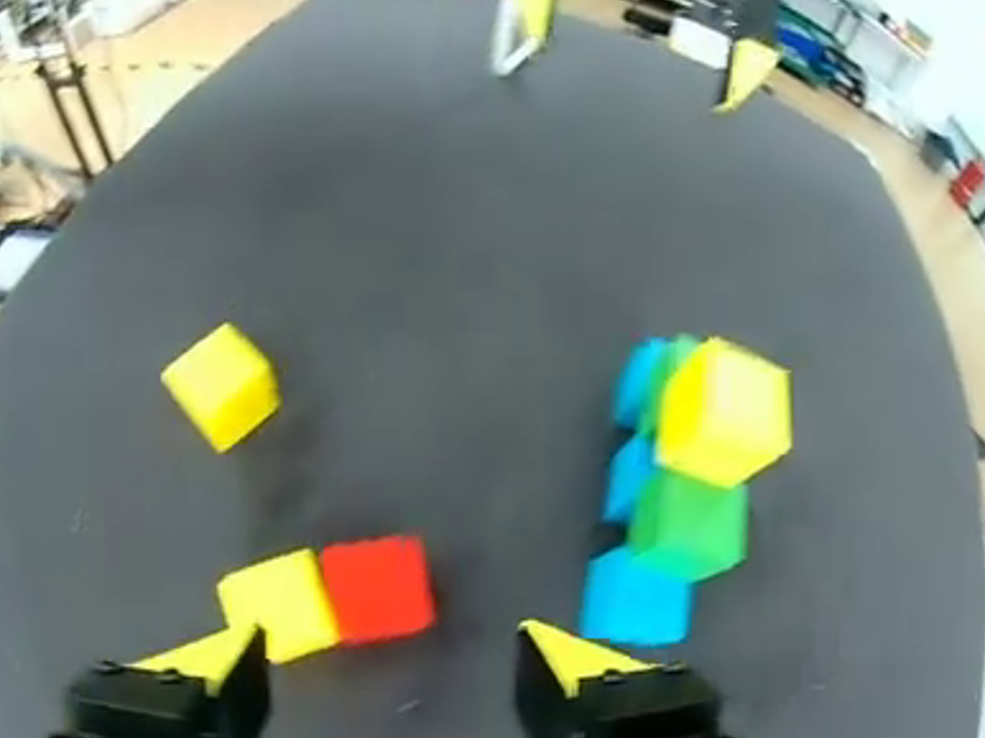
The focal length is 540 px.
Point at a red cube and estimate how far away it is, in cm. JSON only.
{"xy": [376, 580], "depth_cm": 16.4}
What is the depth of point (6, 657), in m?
0.166
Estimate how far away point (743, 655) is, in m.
0.181
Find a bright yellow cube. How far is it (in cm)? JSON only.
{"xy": [728, 402], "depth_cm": 13.2}
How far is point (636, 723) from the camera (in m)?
0.072
